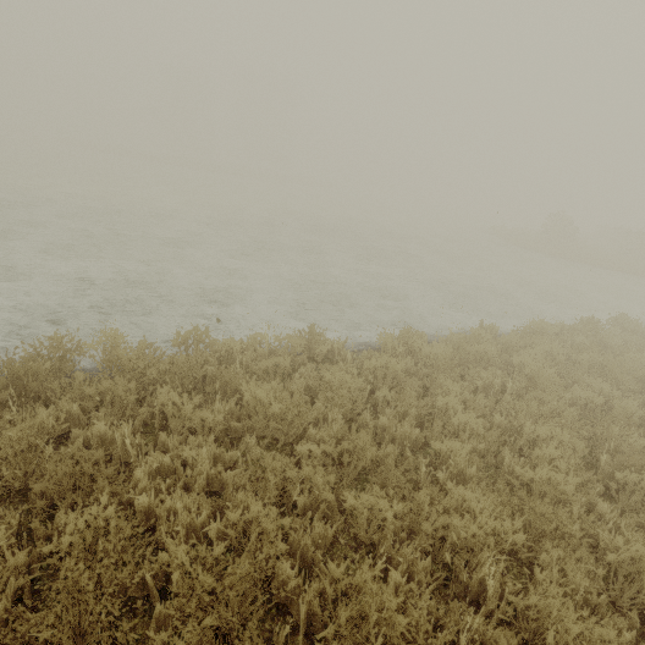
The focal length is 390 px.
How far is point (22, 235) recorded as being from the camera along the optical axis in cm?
1175

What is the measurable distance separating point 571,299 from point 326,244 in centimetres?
1040

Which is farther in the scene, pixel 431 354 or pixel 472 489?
pixel 431 354

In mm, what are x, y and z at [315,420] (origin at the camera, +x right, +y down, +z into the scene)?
(-79, 1252, 5089)

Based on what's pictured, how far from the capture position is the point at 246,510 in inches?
142

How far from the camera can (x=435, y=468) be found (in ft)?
16.0

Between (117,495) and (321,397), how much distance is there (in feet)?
8.44

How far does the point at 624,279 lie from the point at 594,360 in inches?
759

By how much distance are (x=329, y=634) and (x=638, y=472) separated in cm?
443

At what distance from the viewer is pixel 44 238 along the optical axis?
11770 mm

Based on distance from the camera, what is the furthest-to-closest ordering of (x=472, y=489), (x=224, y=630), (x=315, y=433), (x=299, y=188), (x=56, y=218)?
(x=299, y=188)
(x=56, y=218)
(x=315, y=433)
(x=472, y=489)
(x=224, y=630)

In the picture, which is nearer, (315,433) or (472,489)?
(472,489)

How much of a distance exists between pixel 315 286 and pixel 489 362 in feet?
18.4

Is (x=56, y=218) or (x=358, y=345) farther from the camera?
(x=56, y=218)

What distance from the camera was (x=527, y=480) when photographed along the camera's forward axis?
13.7ft

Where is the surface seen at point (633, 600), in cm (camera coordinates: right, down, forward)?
(277, 246, 351)

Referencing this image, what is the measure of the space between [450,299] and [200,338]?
898 cm

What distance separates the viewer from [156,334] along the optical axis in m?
7.37

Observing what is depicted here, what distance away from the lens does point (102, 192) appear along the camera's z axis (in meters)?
21.8

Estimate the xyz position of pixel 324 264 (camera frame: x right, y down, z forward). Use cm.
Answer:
(8, -216, 1422)

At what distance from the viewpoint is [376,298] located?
11.4 meters

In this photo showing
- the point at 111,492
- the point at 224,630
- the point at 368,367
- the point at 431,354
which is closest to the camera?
the point at 224,630
